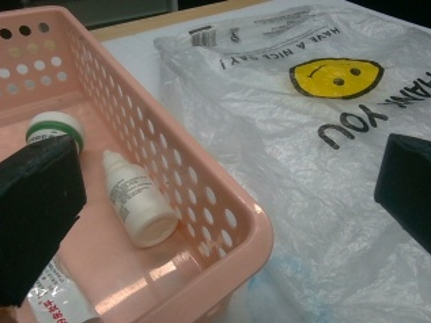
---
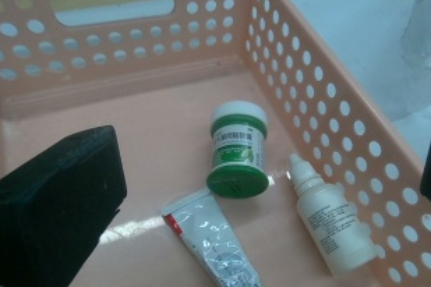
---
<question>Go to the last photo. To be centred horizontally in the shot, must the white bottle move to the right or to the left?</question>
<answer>Left</answer>
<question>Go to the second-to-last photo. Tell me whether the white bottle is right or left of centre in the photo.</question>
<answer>Left</answer>
